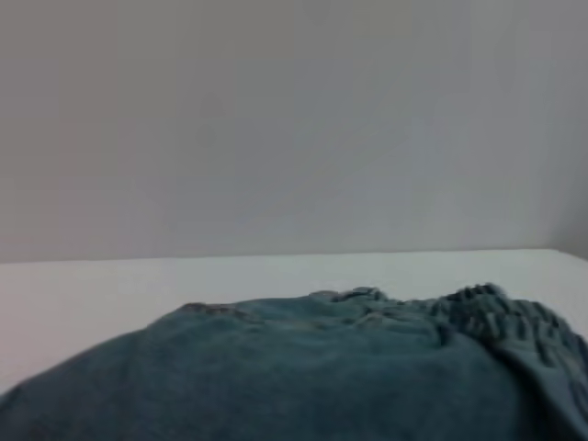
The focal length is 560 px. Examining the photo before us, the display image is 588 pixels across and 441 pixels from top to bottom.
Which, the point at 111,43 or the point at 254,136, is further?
the point at 254,136

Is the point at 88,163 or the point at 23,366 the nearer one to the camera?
the point at 23,366

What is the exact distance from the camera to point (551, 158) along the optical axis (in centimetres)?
65.2

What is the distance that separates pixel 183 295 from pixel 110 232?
7.3 centimetres

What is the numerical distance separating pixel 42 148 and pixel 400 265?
0.324 meters

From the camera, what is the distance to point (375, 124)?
1.610ft

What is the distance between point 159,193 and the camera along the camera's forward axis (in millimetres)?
404

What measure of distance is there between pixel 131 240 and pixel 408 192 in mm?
273

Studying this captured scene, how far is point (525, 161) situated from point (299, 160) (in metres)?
0.305

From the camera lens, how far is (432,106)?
521 millimetres

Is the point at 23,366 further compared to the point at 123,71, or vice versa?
the point at 123,71

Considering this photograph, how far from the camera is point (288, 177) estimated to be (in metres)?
0.460

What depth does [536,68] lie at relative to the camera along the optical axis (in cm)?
57.9

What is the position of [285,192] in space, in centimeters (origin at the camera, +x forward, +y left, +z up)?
(46.4, 0.2, 2.6)

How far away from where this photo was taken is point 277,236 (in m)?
0.476

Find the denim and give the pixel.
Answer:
[294,367]

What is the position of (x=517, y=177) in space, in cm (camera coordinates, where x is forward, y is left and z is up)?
(63.1, -25.8, 5.1)

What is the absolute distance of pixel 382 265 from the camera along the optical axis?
51.6cm
